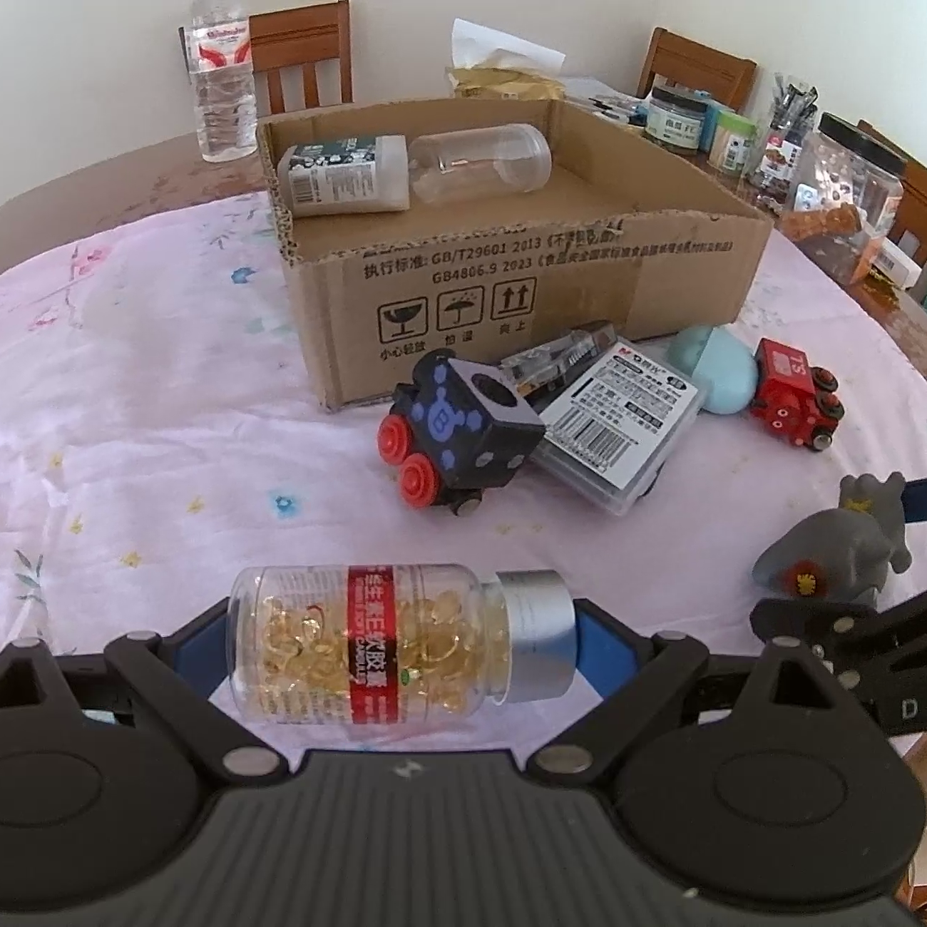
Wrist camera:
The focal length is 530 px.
Q: Suppose the image is cut down the middle and the two halves trade places. Would the part of the pink floral cloth @ <93, 398> then sit in the left-hand half?
A: no
Q: Which of the red toy engine or the black toy train block @ <459, 439> would come nearer the other if slid leftward in the camera's view?
A: the red toy engine
Q: To push the black toy train block @ <459, 439> away from the red toy engine, which side of the black toy train block @ <459, 439> does my hand go on, left or right, from the camera's view?
A: right
